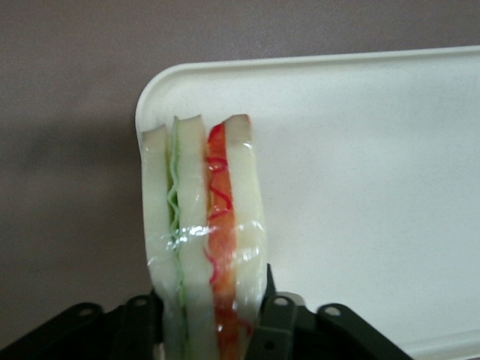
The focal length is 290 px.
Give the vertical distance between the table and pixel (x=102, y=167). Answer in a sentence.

It's 0.0 cm up.

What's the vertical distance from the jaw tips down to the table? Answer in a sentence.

The drop is 5.0 cm.

